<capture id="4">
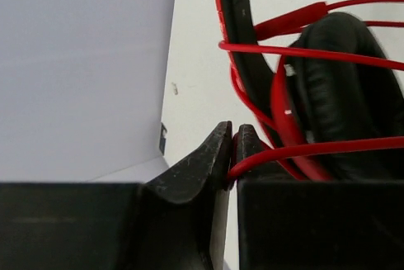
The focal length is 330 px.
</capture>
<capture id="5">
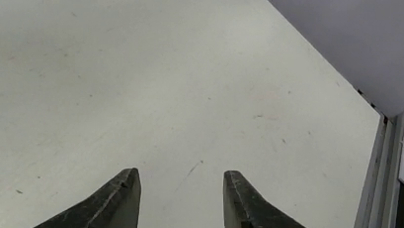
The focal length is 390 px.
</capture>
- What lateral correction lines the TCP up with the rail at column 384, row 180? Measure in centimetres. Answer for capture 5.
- Seen from the wrist camera, the rail at column 384, row 180 is offset from the fingertips by 24.0 cm to the right.
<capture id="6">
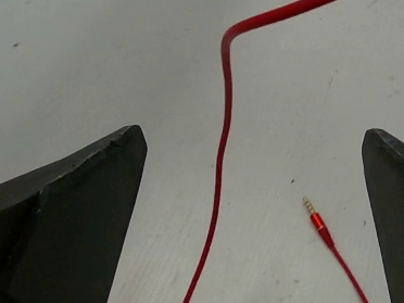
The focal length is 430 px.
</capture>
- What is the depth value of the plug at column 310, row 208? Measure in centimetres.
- Measured from the camera, the plug at column 310, row 208 is 29.9 cm away.
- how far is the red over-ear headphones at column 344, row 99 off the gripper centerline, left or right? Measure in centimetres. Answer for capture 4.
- The horizontal offset in the image from the tool tip to the red over-ear headphones at column 344, row 99 is 4.5 cm to the right.
